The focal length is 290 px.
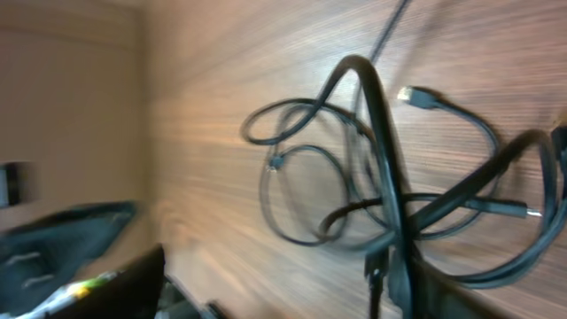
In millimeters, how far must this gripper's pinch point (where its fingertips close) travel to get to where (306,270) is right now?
308

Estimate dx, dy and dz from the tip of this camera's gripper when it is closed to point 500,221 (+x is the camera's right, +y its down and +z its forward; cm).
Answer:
(16.2, 1.2, 11.4)

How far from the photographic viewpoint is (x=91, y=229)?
237 mm

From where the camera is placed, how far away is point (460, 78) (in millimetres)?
218

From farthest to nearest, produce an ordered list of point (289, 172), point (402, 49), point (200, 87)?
point (200, 87), point (289, 172), point (402, 49)

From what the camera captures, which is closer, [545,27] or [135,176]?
[545,27]

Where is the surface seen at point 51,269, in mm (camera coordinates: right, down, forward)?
(-177, 86, 220)

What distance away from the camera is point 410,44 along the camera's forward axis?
0.801 ft

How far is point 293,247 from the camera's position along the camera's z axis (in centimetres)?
39.4

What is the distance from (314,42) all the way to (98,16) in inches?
29.62

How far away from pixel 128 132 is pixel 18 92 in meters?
0.257

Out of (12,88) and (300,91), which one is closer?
(300,91)

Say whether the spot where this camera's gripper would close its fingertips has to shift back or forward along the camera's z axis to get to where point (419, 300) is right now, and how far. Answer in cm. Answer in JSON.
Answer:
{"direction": "back", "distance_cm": 2.0}

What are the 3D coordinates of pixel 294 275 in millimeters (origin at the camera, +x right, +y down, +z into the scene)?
(19, 162, 399)

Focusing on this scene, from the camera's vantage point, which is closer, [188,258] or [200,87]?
[200,87]

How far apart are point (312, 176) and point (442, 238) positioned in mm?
155

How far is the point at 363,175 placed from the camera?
0.968 feet

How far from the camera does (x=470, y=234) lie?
22.5 centimetres

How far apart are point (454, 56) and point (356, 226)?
18.4 cm

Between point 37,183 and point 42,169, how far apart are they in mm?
37

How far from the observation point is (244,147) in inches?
18.06

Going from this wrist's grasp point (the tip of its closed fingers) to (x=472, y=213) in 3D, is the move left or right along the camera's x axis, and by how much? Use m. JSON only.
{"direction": "right", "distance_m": 0.150}

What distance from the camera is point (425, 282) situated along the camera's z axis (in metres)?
0.072

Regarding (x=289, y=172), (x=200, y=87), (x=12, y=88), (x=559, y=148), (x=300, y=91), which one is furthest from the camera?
(x=12, y=88)

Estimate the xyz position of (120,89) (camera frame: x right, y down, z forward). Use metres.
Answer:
(-0.466, -0.202, 0.828)

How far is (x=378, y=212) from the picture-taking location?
0.938 feet

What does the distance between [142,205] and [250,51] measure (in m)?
0.686
